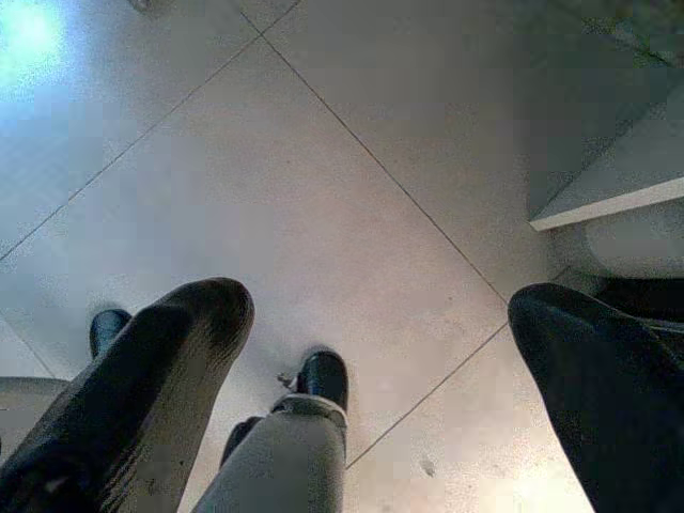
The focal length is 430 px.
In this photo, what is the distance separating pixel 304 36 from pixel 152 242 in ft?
1.244

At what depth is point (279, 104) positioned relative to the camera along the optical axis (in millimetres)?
640

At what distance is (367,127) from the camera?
2.086ft

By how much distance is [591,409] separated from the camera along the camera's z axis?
0.242 ft

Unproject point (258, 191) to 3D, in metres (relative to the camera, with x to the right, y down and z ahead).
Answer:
(-0.124, -0.088, 0.636)

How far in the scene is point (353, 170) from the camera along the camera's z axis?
2.081ft

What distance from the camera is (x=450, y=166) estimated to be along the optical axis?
63.2 centimetres

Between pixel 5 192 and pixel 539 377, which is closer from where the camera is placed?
pixel 539 377

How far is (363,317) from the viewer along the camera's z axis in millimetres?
625

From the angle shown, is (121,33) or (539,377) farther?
(121,33)

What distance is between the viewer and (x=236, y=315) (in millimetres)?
96

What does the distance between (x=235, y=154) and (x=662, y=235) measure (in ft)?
1.766

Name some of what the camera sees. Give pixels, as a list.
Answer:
- pale grey ledge [621, 171]

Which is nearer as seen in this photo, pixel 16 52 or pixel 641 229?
pixel 641 229

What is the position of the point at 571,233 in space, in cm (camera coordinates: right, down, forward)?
(31.6, -2.5, 59.5)

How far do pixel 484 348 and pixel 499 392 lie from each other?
0.066 meters

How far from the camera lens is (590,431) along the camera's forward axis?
0.075m

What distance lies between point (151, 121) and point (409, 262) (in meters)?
0.437
